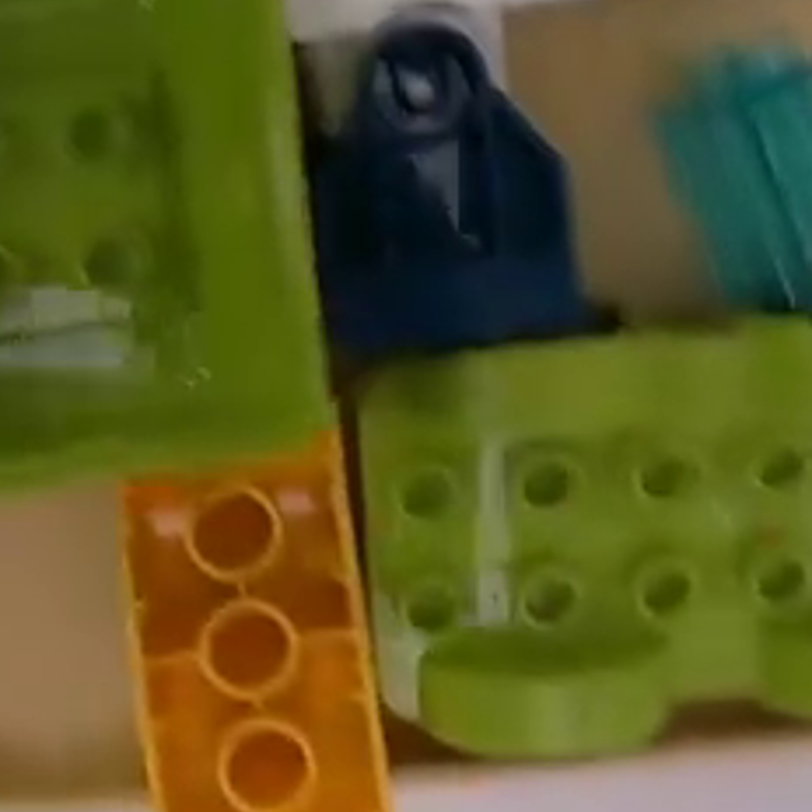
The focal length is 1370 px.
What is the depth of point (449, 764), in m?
0.203
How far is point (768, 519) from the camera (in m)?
0.184
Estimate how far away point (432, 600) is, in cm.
18.4
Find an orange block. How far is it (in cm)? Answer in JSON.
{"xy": [246, 624], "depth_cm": 18.3}
